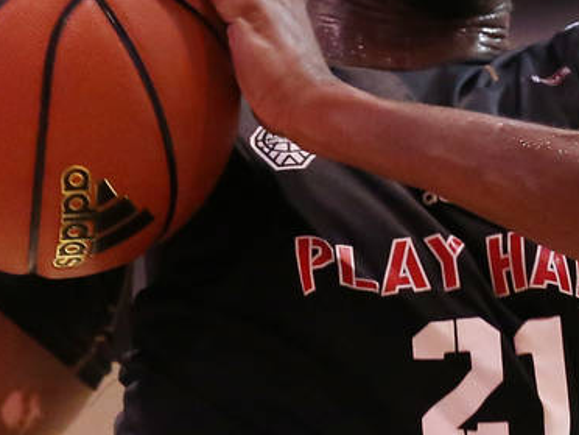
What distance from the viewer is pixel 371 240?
4.65 meters

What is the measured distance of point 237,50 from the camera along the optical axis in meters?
4.61

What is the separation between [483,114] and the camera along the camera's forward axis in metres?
4.52

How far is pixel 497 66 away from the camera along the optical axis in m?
5.13

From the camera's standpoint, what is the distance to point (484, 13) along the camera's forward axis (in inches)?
213

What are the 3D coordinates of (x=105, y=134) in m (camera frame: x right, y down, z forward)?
(-0.20, -0.09, 4.55)

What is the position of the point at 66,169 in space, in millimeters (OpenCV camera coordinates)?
(-237, -51, 4552)

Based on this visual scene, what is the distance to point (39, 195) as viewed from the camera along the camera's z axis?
456 centimetres

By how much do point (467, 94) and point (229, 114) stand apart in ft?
1.41

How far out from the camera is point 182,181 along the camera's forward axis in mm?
4628

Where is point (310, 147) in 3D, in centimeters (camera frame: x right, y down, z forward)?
(2, -7, 449)

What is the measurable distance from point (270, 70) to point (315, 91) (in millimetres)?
72

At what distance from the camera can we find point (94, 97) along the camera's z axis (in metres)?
4.55

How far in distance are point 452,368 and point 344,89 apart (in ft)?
1.03

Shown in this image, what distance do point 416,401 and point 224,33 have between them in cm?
59

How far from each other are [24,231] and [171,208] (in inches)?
6.5

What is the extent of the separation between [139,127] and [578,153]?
1.68ft

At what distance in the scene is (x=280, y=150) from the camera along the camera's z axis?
4.90 meters
